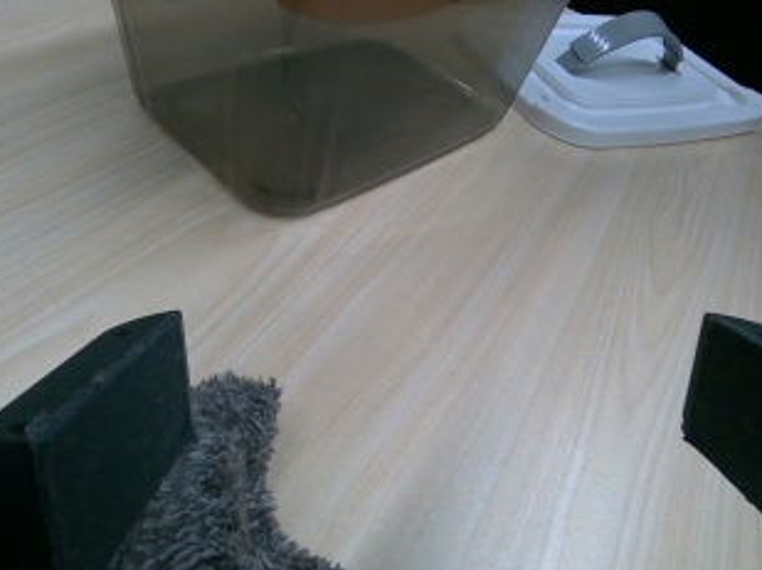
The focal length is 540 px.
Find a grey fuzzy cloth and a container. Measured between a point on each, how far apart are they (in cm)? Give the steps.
Grey fuzzy cloth: pixel (205, 544), depth ≈ 10.6 cm
Container: pixel (314, 92), depth ≈ 19.5 cm
Offset in the image plane ≈ 12.4 cm
Depth offset = 19.5 − 10.6 = 8.9 cm
Straight-line distance = √(offset in the image plane² + depth offset²) = √(12.4² + 8.9²) = 15.3 cm
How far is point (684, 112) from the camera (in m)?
0.38
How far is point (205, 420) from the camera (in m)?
0.14
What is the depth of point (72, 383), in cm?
6.7
